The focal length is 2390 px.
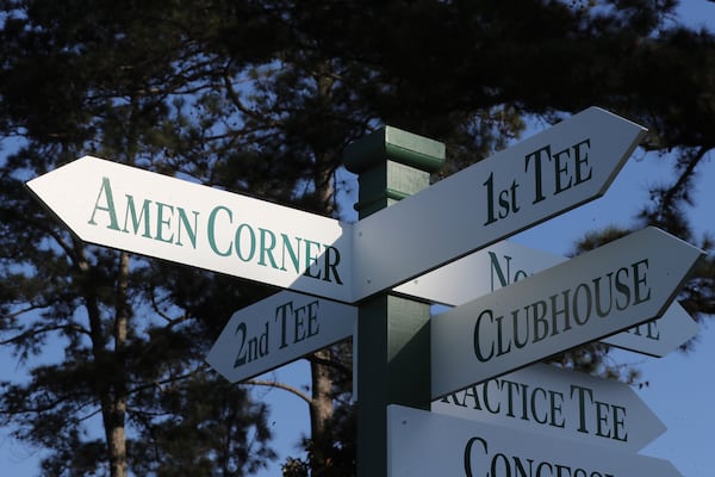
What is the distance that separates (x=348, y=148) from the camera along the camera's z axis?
5.70 meters

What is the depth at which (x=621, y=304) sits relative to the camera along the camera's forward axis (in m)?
4.65

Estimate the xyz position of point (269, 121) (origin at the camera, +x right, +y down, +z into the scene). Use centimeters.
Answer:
(-86, -115, 2342)

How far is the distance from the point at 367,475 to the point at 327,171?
16.7 metres

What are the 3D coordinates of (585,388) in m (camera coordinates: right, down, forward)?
(0.55, 0.36, 5.78)

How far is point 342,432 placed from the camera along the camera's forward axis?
1711 centimetres

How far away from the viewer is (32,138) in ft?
83.0

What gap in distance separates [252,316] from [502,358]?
115 cm

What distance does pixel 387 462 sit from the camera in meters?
4.91

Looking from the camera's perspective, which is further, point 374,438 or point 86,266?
point 86,266

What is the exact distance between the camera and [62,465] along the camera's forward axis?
26.6m

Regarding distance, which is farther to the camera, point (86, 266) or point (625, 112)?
point (86, 266)

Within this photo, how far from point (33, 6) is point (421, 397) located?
19663 millimetres

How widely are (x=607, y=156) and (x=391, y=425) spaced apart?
81 centimetres

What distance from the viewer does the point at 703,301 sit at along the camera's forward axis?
55.4ft

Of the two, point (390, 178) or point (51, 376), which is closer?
point (390, 178)

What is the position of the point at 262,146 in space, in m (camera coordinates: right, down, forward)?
(-0.85, -0.82, 21.31)

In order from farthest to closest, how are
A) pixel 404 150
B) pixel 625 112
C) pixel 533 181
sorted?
pixel 625 112 > pixel 404 150 > pixel 533 181

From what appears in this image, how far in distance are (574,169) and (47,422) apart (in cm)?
2265

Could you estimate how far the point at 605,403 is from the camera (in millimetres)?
5814

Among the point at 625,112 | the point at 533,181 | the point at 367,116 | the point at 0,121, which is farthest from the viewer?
the point at 0,121

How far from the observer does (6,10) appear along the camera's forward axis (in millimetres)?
25258

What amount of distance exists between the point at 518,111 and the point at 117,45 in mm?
8866
